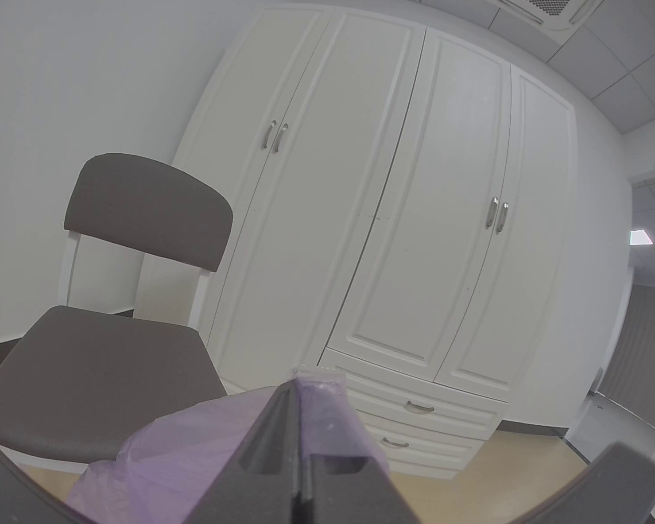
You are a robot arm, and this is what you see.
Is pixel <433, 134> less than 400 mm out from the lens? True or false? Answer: False
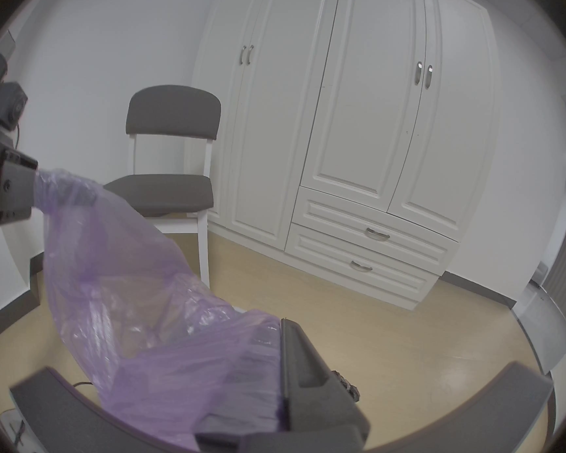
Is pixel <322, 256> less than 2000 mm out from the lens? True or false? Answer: True
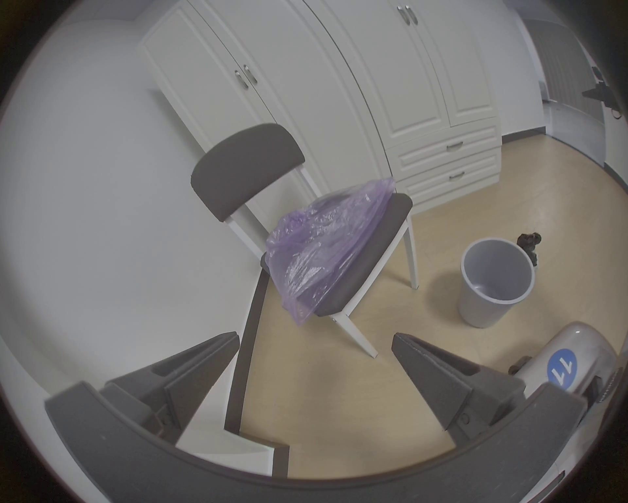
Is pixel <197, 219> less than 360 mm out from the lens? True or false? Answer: False
